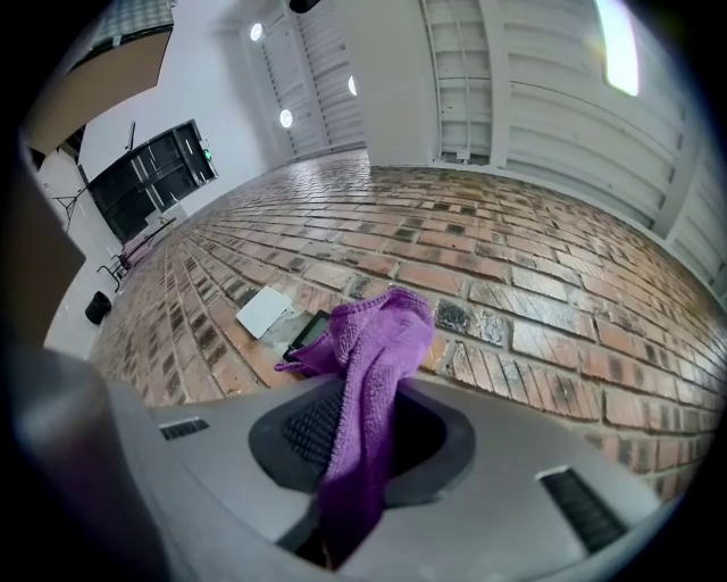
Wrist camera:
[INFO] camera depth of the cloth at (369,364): 93 mm
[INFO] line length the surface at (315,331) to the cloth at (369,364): 155 mm
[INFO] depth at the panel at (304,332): 230 mm
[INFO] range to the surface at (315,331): 229 mm
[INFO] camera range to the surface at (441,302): 237 mm
